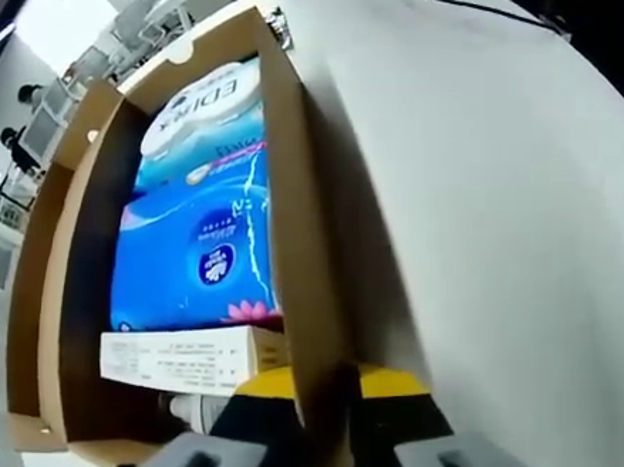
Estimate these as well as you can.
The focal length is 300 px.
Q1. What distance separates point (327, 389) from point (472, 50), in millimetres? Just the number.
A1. 281

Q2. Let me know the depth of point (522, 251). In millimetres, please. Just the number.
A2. 137

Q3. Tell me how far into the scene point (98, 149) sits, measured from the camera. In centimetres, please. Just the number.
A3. 19.4

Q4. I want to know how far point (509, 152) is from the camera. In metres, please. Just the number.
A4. 0.160

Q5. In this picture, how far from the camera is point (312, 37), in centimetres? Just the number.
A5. 30.0

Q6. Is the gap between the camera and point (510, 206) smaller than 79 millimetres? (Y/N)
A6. N

